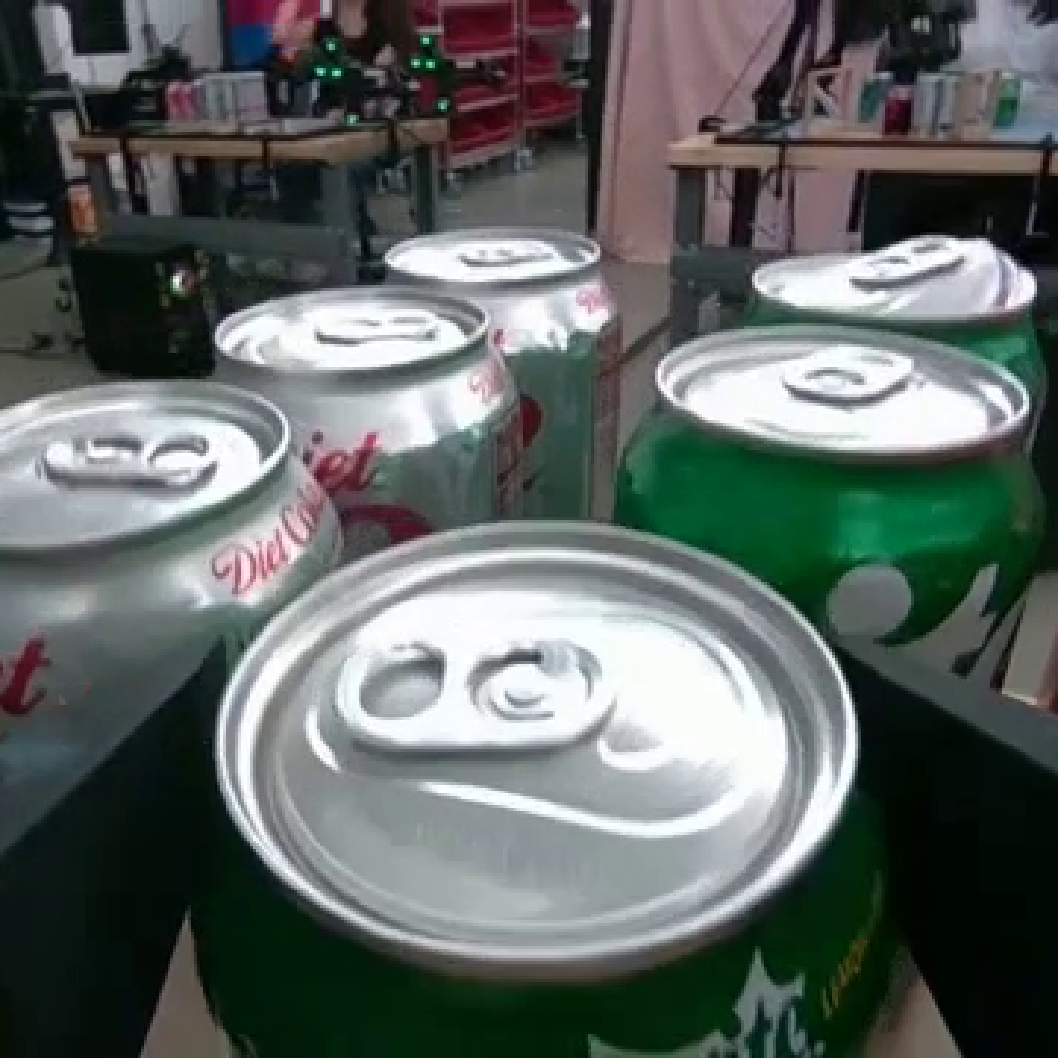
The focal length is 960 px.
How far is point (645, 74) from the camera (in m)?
4.623
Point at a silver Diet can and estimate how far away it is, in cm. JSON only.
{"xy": [80, 574], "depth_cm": 11.2}
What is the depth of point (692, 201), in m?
2.673
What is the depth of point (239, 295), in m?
3.756
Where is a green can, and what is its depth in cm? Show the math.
Pixel: (533, 771)
Edges: (218, 789), (856, 789)
Size in pixels = 856 − 218 = 638 px
Actual size ≈ 5.2 cm
Distance from the camera = focal length × actual size ÷ size in pixels = 960 × 5.2 ÷ 638 = 7.8 cm
